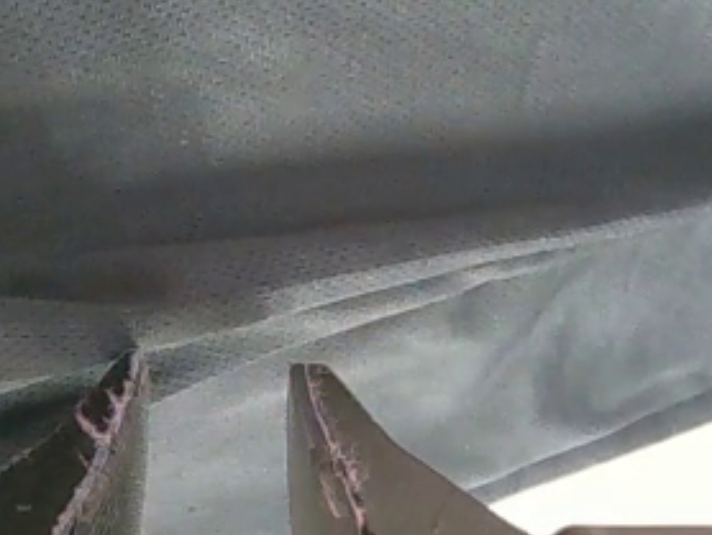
The range from the camera to the surface at [3, 31] is twelve centimetres.
From the lens, the black cloth at [321, 8] is about fourteen centimetres away.
Of the surface at [275, 70] and the surface at [47, 428], the one nearer the lens is the surface at [275, 70].
Taking depth into account, the black cloth at [321, 8] and the surface at [275, 70] are one centimetre apart.
